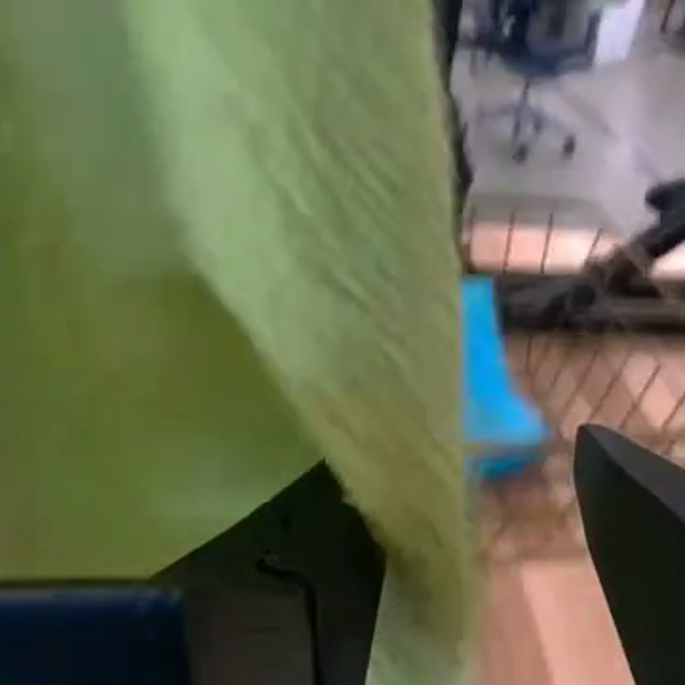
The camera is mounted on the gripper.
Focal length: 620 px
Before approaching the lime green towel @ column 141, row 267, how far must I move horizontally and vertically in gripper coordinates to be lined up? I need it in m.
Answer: 0.060 metres to the left, then 0.033 metres up
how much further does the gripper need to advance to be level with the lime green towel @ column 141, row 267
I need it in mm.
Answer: 6 millimetres
